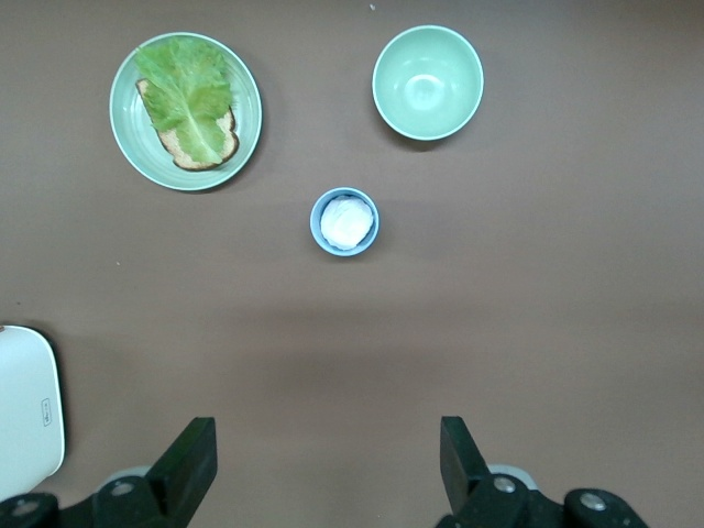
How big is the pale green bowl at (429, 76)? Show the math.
Real size: about 13.4 cm
Opposite edges: (427, 25), (427, 140)
Size in the image = 140 - 25 = 115 px
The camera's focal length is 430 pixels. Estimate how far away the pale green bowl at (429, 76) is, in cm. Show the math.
Distance from the camera = focal length * real size / size in the image = 430 * 13.4 / 115 = 50.1 cm
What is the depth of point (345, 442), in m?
0.637
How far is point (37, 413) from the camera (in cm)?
58.1
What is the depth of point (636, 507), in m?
0.645
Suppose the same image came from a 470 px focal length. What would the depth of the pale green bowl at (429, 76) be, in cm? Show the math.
Distance from the camera = focal length * real size / size in the image = 470 * 13.4 / 115 = 54.8 cm
